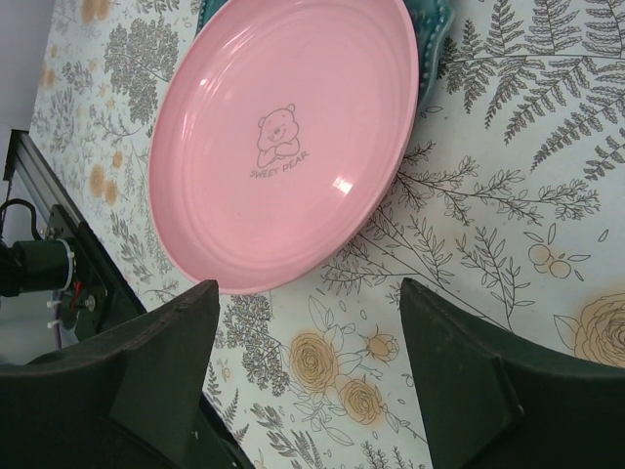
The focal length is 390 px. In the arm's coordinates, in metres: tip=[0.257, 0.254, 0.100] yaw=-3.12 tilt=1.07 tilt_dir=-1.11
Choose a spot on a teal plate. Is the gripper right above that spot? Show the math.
Teal plate: at (433, 15)
Spot straight below the gripper: (404, 277)
Error right in the picture ≈ 0.029 m
Error up in the picture ≈ 0.127 m
Picture right, in the arm's axes = (cos(yaw), sin(yaw)) = (cos(-3.12), sin(-3.12)) = (-1.000, -0.022)
Picture up, in the arm's axes = (-sin(yaw), cos(yaw)) = (0.022, -1.000)
Move = error right × picture right + error up × picture up = 0.029 × (-1.000, -0.022) + 0.127 × (0.022, -1.000) = (-0.026, -0.128) m
Target = tip + move = (0.257, 0.254) + (-0.026, -0.128) = (0.231, 0.126) m
Distance to move = √((-0.026)² + (-0.128)²) = 0.131 m
Lined up (within 0.02 m)? 0.131 ≥ 0.02, so no
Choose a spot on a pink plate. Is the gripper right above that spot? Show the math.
Pink plate: at (285, 119)
Spot straight below the gripper: (404, 277)
Error right in the picture ≈ -0.064 m
Error up in the picture ≈ 0.096 m
Picture right, in the arm's axes = (cos(yaw), sin(yaw)) = (cos(-3.12), sin(-3.12)) = (-1.000, -0.022)
Picture up, in the arm's axes = (-sin(yaw), cos(yaw)) = (0.022, -1.000)
Move = error right × picture right + error up × picture up = -0.064 × (-1.000, -0.022) + 0.096 × (0.022, -1.000) = (0.066, -0.095) m
Target = tip + move = (0.257, 0.254) + (0.066, -0.095) = (0.323, 0.159) m
Distance to move = √(0.066² + (-0.095)²) = 0.116 m
Lined up (within 0.02 m)? 0.116 ≥ 0.02, so no
